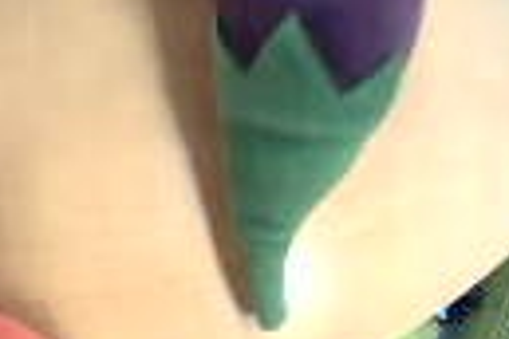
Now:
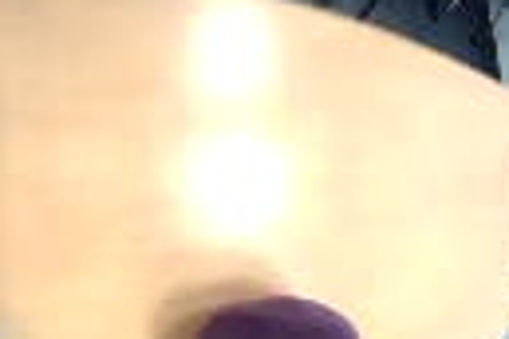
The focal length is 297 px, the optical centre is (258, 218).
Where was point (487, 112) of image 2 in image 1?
out of view
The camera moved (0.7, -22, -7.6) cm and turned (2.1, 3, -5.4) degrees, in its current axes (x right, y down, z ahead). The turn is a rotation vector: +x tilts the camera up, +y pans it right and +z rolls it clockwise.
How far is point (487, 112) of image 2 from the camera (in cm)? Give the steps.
In image 1: out of view, so can't triangulate
Depth by eye ≈ 30.0 cm
